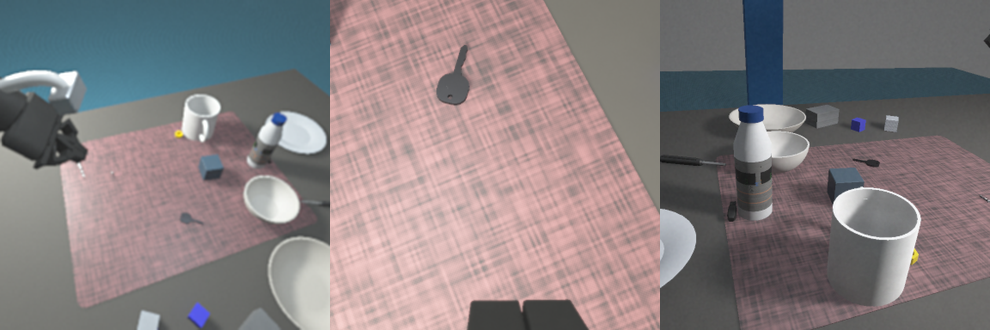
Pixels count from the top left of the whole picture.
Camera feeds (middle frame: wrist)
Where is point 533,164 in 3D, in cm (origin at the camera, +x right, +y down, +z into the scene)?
(2.9, 0.0, 32.5)

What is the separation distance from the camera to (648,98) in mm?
345

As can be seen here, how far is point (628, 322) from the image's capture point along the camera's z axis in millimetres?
293

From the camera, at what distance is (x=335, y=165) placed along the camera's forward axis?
32.1cm

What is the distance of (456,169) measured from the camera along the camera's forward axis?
0.322 metres

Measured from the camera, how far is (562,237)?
0.309 meters

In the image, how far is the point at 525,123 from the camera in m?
0.335

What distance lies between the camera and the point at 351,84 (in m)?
0.342

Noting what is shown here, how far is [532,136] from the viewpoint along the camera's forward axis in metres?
0.332

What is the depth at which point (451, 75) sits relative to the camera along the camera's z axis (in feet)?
1.123

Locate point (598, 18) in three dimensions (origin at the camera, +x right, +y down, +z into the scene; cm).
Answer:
(8.4, -12.0, 36.6)

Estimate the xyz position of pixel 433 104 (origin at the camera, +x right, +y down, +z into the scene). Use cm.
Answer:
(-4.9, -4.7, 33.8)
